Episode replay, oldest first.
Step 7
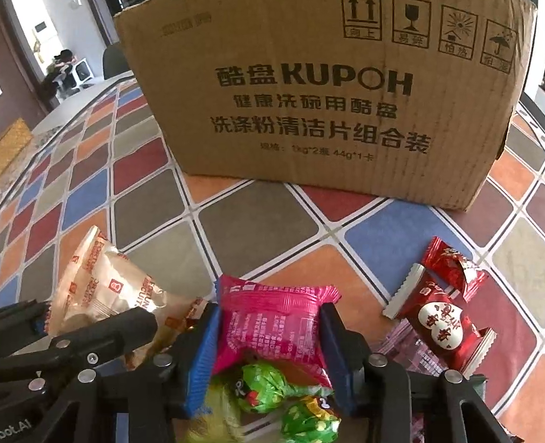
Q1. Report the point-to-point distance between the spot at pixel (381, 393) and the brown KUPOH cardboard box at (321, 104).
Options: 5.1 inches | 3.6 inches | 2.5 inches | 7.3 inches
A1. 5.1 inches

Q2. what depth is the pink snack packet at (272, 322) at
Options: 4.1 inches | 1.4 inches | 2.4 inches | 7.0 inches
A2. 4.1 inches

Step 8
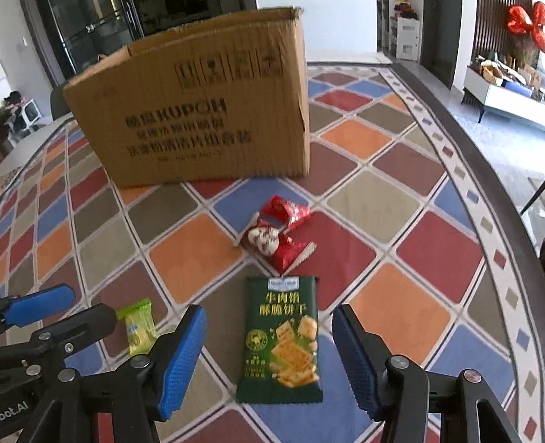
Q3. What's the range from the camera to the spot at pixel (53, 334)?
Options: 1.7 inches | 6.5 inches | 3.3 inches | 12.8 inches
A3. 3.3 inches

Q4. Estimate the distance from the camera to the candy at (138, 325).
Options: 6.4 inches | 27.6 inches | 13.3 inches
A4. 6.4 inches

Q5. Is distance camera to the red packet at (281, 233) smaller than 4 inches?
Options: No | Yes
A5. No

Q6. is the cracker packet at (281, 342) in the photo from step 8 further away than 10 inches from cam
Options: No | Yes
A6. No

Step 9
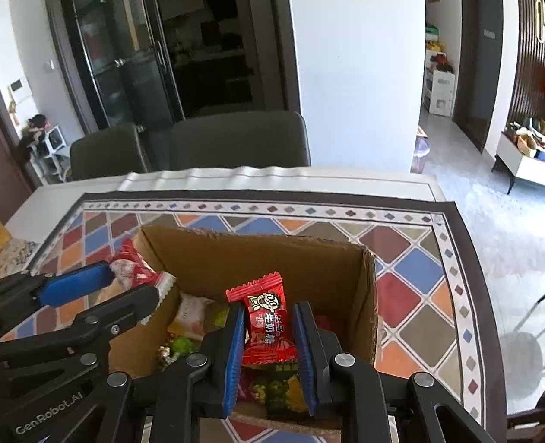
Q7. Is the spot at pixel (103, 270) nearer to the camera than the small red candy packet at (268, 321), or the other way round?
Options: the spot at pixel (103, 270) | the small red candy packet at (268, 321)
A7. the small red candy packet at (268, 321)

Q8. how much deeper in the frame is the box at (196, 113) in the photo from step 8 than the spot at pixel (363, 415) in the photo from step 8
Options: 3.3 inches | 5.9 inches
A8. 3.3 inches

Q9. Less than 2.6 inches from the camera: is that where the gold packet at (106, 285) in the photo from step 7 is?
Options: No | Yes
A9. No

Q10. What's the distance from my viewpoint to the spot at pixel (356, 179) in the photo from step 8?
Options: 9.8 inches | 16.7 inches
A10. 9.8 inches

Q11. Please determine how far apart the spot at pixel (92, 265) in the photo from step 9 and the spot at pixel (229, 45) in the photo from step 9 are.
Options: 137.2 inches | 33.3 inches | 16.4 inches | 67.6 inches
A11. 137.2 inches

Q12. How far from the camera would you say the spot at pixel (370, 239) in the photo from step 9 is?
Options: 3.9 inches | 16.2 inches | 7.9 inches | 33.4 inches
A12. 16.2 inches

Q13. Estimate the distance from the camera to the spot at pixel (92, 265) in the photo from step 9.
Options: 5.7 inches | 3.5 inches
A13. 5.7 inches

